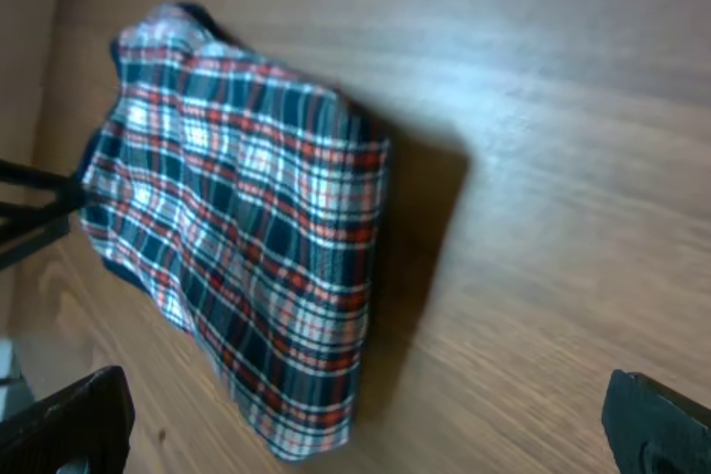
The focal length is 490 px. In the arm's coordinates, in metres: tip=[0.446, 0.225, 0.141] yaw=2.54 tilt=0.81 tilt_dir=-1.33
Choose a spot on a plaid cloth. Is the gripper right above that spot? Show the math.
Plaid cloth: at (234, 173)
Where the gripper would land: (594, 315)
Offset right in the picture ≈ -0.223 m
Offset up in the picture ≈ 0.077 m
Picture right, in the arm's axes = (cos(yaw), sin(yaw)) = (cos(2.54), sin(2.54)) = (-0.824, 0.566)
Picture up, in the arm's axes = (-sin(yaw), cos(yaw)) = (-0.566, -0.824)
Move = offset right * picture right + offset up * picture up = -0.223 * (-0.824, 0.566) + 0.077 * (-0.566, -0.824) = (0.140, -0.190) m
Goal = tip + move = (0.446, 0.225) + (0.140, -0.190) = (0.586, 0.035) m
Length of the move = sqrt(0.140^2 + (-0.190)^2) = 0.236 m
Lined up (within 0.02 m)? 0.236 >= 0.02, so no
